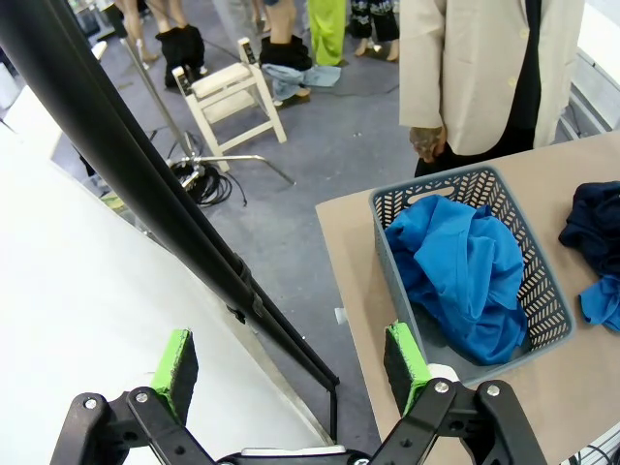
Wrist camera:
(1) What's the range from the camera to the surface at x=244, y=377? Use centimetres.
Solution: 106.9 cm
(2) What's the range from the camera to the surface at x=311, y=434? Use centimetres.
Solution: 114.1 cm
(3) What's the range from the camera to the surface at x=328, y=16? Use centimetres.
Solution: 191.4 cm
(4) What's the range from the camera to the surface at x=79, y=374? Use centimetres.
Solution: 41.6 cm
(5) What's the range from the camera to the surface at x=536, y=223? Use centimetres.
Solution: 57.0 cm
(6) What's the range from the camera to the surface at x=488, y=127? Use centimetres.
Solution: 64.2 cm
